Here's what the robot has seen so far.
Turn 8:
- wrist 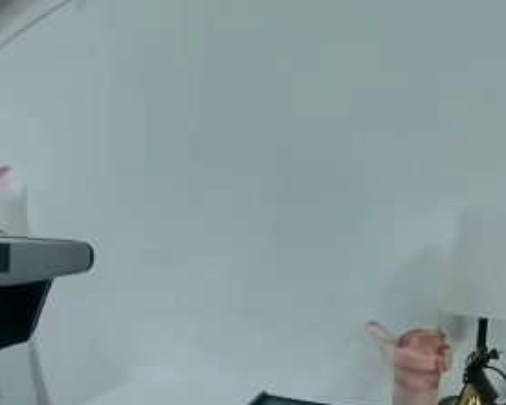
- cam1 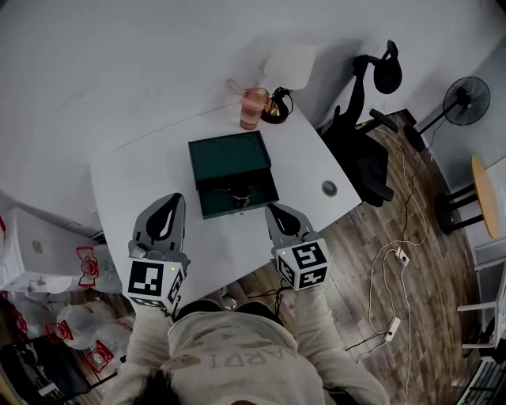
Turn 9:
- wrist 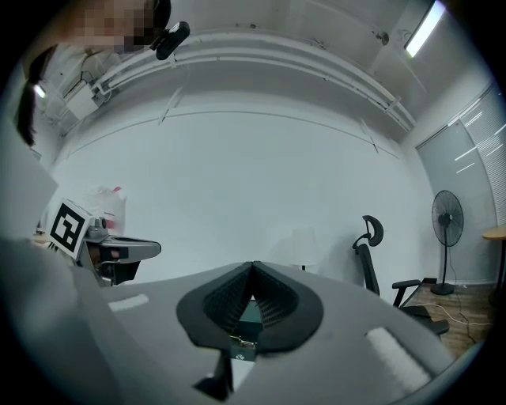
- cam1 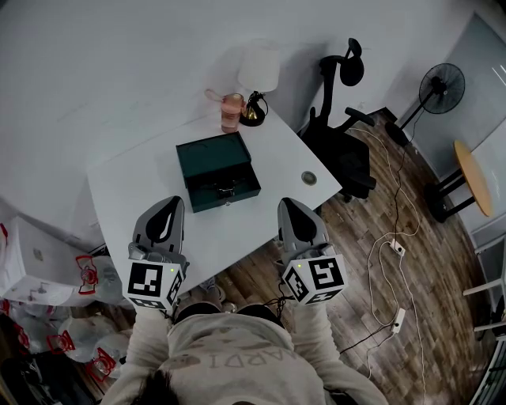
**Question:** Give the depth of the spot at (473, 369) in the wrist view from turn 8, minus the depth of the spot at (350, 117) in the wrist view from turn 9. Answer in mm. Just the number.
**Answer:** -906

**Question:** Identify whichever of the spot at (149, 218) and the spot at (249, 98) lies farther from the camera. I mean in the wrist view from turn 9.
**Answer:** spot at (249, 98)

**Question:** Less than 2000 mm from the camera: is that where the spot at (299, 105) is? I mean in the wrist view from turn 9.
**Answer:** yes

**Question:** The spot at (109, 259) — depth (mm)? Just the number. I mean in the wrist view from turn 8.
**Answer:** 697

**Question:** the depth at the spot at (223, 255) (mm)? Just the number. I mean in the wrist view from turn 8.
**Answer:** 612

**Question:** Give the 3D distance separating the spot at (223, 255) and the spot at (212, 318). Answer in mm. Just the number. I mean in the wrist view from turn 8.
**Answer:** 144

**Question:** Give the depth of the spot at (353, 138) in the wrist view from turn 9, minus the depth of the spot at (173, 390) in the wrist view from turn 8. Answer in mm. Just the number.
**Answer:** 530

